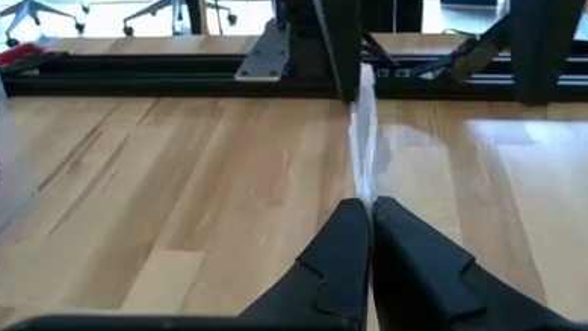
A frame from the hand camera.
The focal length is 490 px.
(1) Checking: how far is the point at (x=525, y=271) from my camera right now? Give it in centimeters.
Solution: 31.3 cm.
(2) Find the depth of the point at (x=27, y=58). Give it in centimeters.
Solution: 62.5 cm.
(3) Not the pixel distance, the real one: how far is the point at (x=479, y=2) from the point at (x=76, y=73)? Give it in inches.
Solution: 100.7 in.
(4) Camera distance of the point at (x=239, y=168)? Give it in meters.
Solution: 0.430 m.
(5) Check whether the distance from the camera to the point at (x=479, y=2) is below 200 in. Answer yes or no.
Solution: Yes.
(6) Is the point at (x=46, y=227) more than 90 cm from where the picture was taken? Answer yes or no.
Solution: No.
